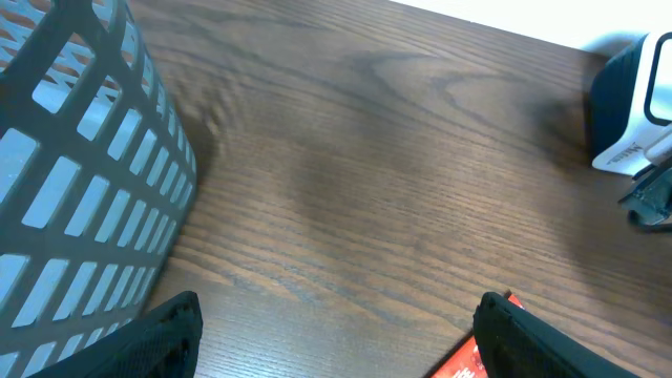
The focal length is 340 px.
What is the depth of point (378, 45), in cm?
38.6
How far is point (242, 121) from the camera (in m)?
0.343
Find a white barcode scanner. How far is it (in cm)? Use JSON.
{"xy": [631, 90], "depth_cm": 31.3}
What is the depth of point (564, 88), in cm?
39.2
